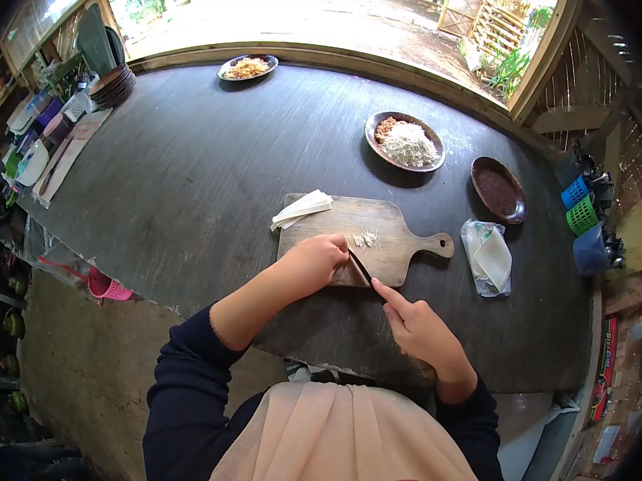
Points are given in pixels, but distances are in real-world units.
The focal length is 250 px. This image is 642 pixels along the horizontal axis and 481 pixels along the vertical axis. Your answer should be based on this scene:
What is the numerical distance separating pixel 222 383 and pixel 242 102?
2.098ft

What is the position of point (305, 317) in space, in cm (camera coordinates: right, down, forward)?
(-2.3, 12.0, 37.1)

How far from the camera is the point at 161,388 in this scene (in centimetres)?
21.0

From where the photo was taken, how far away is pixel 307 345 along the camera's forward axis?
13.99 inches

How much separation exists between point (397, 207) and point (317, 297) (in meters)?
0.219

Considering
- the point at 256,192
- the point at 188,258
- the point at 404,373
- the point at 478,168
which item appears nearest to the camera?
the point at 404,373

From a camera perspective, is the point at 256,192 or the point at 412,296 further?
the point at 256,192

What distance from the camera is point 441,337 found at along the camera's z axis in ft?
0.908

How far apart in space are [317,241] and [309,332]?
0.146 m

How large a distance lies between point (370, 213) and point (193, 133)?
46.8 centimetres

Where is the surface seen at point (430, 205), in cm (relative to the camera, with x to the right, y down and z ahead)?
(22.5, -7.2, 46.7)

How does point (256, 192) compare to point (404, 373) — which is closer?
point (404, 373)

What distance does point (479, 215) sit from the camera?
46.7 centimetres

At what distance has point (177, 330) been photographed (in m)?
0.287

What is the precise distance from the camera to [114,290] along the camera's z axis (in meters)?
1.051

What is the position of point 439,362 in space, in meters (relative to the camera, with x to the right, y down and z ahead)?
(0.158, 0.158, 0.267)

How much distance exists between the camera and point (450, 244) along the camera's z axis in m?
0.422

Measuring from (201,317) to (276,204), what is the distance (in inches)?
9.44

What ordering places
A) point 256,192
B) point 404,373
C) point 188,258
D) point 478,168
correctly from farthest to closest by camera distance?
1. point 478,168
2. point 256,192
3. point 188,258
4. point 404,373

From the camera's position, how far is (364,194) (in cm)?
46.3

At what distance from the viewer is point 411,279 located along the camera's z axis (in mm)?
407

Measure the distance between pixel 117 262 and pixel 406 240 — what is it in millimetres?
570

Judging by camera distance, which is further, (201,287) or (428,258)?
(428,258)
